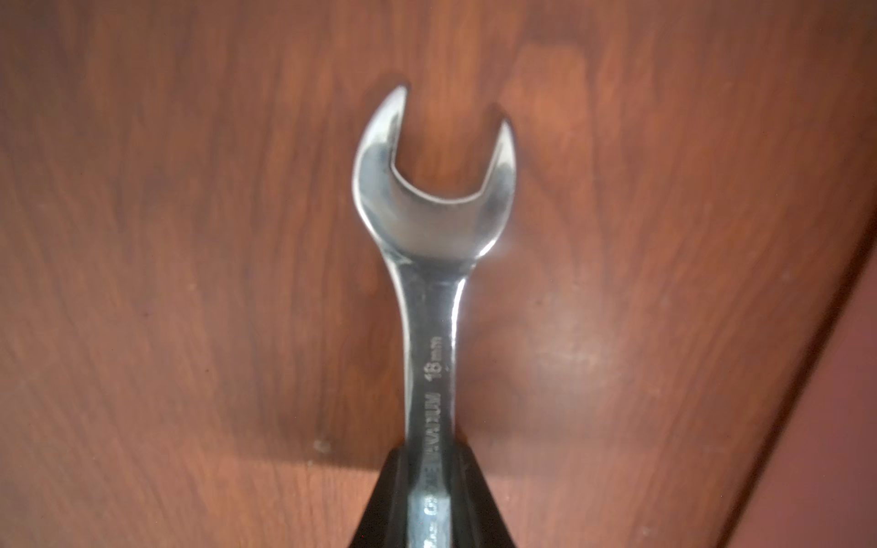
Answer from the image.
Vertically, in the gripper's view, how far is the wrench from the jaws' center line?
Up 0.065 m
